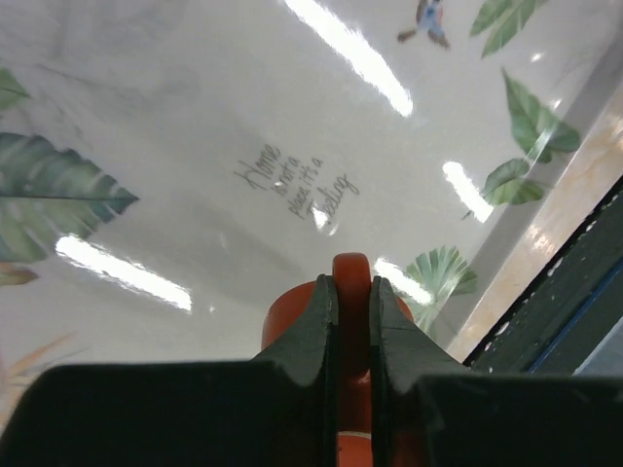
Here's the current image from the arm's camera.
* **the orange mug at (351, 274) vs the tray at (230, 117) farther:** the tray
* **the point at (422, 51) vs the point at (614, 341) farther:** the point at (614, 341)
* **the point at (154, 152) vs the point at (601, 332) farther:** the point at (601, 332)
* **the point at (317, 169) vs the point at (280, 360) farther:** the point at (317, 169)
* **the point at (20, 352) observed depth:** 210 mm
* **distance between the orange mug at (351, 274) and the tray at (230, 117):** 99 mm
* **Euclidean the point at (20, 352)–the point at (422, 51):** 243 mm
